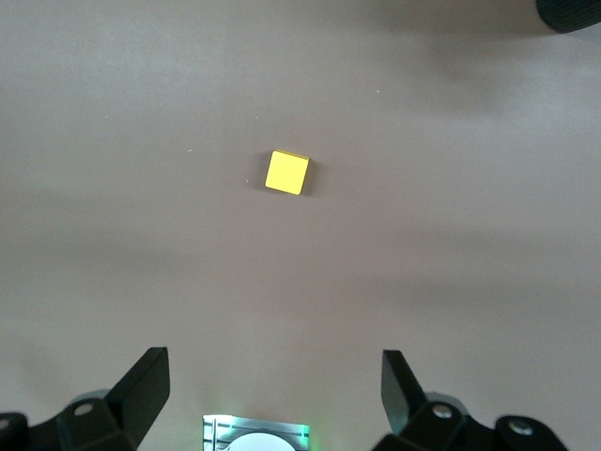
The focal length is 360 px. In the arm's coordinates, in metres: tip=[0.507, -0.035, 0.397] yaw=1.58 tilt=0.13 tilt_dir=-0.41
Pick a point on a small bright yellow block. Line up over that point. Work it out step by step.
Small bright yellow block: at (286, 173)
Spot straight below the gripper: (306, 204)
Gap right in the picture ≈ -0.025 m
Gap up in the picture ≈ 0.052 m
Picture right, in the arm's axes = (cos(yaw), sin(yaw)) = (cos(1.58), sin(1.58)) = (-0.009, 1.000)
Picture up, in the arm's axes = (-sin(yaw), cos(yaw)) = (-1.000, -0.009)
Move = gap right × picture right + gap up × picture up = -0.025 × (-0.009, 1.000) + 0.052 × (-1.000, -0.009) = (-0.052, -0.025) m
Target = tip + move = (0.507, -0.035) + (-0.052, -0.025) = (0.455, -0.060) m
Length of the move = √((-0.052)² + (-0.025)²) = 0.058 m
Lined up to begin with (within 0.02 m)? 0.058 ≥ 0.02, so no
